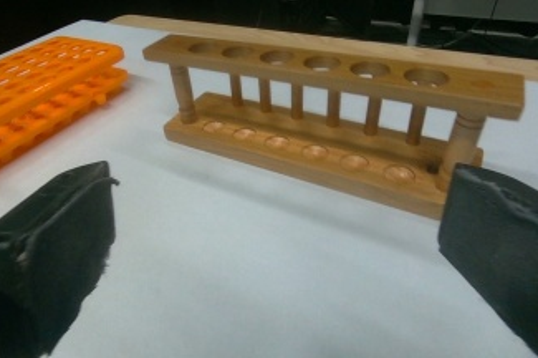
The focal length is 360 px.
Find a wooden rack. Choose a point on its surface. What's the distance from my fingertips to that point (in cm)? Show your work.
Where the fingertips would meet: pixel (267, 179), depth ≈ 11.2 cm
Wooden rack: pixel (388, 164), depth ≈ 24.6 cm
Forward = object depth - fingertip depth = 24.6 - 11.2 = 13.4 cm
Right of the fingertips ≈ 9.3 cm
Down from the fingertips ≈ -0.2 cm
Distance = √(forward² + right² + down²) = √(13.4² + 9.3² + (-0.2)²) = 16.3 cm
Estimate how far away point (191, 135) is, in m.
0.305
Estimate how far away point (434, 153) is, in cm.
25.0
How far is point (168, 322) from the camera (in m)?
0.192
